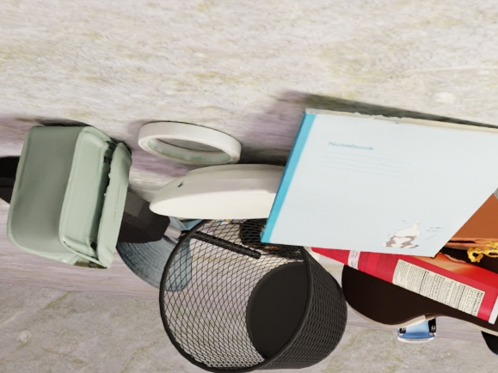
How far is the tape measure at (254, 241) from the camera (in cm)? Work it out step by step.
Opposite edges: (239, 226), (302, 248)
True size ~ 8.8 cm
Apparent size = sqrt((302 - 239)**2 + (248 - 226)**2) = 67 px
Focal length ~ 790 px
Distance from the camera = focal length * true size / apparent size = 790 * 8.8 / 67 = 103.8 cm
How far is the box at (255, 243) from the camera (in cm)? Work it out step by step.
Opposite edges: (225, 221), (308, 255)
True size ~ 13.2 cm
Apparent size = sqrt((308 - 225)**2 + (255 - 221)**2) = 90 px
Distance from the camera = focal length * true size / apparent size = 790 * 13.2 / 90 = 115.9 cm
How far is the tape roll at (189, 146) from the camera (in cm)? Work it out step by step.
Opposite edges: (138, 135), (240, 153)
True size ~ 9.5 cm
Apparent size = sqrt((240 - 138)**2 + (153 - 135)**2) = 104 px
Distance from the camera = focal length * true size / apparent size = 790 * 9.5 / 104 = 72.2 cm
